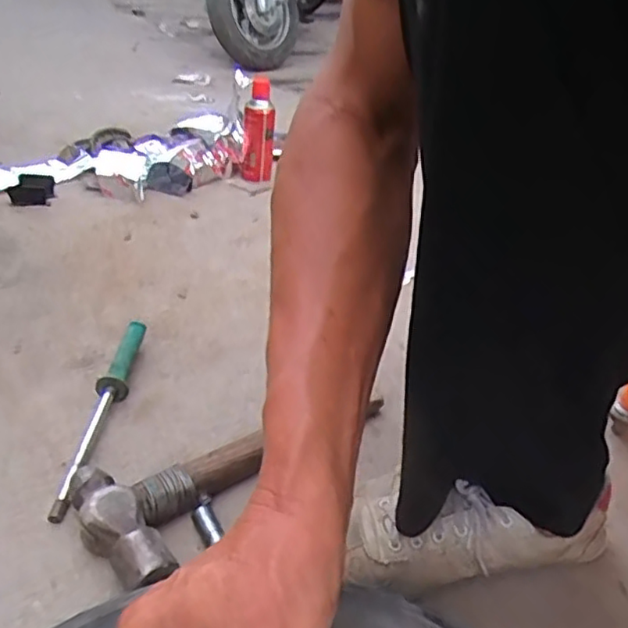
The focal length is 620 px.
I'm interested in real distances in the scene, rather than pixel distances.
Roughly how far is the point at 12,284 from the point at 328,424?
645 millimetres

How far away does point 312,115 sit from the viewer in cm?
36.7

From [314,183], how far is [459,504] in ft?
0.845

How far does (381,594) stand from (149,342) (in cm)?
43.8

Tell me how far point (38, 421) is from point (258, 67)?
1.773m

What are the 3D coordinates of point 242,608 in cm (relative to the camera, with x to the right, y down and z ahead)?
(-2.8, 11.7, 24.7)

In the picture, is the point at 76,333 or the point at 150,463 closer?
the point at 150,463

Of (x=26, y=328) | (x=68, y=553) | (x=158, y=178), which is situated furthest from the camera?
(x=158, y=178)

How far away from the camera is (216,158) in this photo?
1186 millimetres

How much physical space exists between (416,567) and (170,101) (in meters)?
1.554

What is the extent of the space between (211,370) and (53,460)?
193 millimetres

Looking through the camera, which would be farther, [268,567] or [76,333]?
[76,333]

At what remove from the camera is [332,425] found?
0.303 meters

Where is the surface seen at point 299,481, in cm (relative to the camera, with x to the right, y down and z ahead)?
(-0.6, 7.5, 27.9)

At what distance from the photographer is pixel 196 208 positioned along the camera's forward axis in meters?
1.082

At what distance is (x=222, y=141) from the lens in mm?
1197

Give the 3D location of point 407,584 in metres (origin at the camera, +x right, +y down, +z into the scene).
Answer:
(0.067, 0.193, 0.445)

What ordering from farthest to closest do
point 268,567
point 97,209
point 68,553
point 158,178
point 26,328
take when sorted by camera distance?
point 158,178
point 97,209
point 26,328
point 68,553
point 268,567

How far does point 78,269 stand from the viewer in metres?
0.858

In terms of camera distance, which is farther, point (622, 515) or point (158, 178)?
point (158, 178)

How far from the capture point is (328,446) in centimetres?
29.3

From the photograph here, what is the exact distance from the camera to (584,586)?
0.501 m

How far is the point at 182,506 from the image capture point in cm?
50.7
